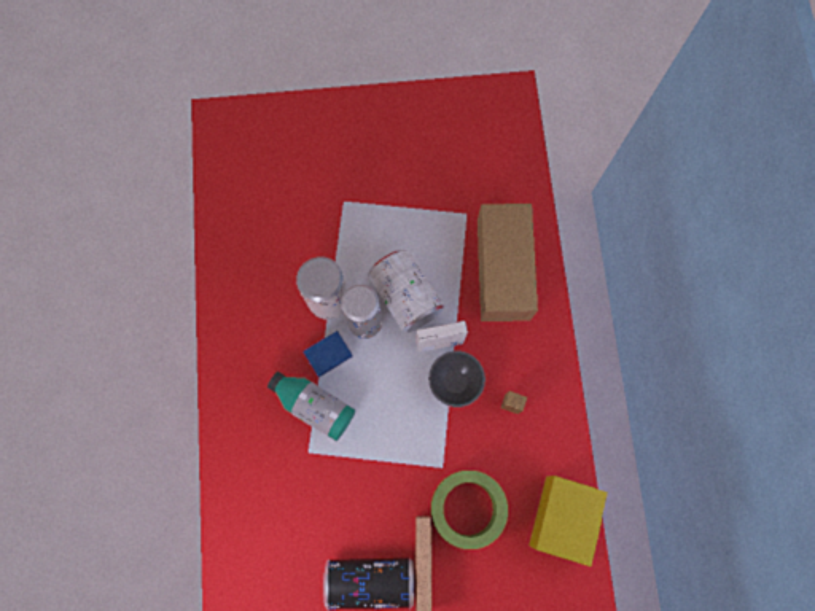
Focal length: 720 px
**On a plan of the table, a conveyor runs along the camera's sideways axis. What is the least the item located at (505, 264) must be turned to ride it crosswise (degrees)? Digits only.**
0

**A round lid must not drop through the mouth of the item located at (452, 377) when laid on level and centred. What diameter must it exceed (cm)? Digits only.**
8

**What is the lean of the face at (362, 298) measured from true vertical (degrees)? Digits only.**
89

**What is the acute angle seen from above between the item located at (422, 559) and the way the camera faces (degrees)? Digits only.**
1

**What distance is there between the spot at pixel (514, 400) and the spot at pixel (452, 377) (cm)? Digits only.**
11

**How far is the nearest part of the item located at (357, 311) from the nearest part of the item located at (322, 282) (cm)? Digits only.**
1

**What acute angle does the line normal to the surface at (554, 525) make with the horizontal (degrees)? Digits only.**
90

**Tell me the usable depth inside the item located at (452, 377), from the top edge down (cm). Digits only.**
3

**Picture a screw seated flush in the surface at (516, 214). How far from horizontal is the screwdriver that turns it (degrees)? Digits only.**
90

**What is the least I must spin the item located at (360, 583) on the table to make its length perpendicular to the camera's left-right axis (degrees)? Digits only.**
90

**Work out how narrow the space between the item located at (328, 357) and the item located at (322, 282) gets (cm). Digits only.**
2

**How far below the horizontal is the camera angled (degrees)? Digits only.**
76

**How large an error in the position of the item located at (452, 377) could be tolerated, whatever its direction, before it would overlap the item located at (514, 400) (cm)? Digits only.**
4

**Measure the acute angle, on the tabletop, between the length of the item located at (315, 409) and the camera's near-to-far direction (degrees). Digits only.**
58

